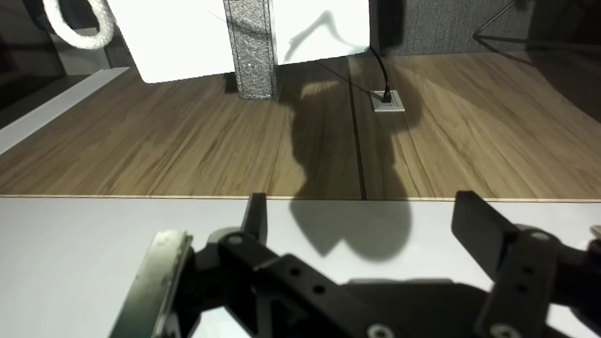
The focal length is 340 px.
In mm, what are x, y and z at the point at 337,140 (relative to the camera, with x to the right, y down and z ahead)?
(91, -71, 844)

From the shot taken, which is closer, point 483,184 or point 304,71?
point 483,184

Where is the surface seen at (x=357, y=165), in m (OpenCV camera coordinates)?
(0.124, -0.008, 0.747)

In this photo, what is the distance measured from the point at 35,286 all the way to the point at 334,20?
58.8 cm

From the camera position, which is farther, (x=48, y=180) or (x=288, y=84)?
(x=288, y=84)

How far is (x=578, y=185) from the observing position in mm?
650

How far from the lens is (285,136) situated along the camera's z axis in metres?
0.87

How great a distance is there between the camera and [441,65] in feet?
4.04

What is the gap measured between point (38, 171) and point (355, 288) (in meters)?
0.96

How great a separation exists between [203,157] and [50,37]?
1.12 meters

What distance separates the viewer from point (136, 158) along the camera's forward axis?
0.83 m

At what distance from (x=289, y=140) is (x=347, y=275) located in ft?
1.38

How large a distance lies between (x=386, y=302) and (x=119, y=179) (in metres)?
0.80

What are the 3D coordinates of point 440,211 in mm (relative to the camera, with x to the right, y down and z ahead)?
(252, 76, 621)

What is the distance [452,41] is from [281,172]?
988mm

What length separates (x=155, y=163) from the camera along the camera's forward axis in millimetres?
808

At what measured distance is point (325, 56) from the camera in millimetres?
424

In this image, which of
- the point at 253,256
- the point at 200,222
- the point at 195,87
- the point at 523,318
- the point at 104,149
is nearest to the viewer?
the point at 523,318

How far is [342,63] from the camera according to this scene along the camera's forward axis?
1324 mm

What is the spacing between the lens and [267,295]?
94 millimetres

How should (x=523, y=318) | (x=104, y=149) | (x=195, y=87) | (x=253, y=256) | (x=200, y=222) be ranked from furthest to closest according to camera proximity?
1. (x=195, y=87)
2. (x=104, y=149)
3. (x=200, y=222)
4. (x=253, y=256)
5. (x=523, y=318)

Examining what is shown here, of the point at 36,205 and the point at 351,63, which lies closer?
the point at 36,205

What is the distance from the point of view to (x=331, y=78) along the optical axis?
1197mm
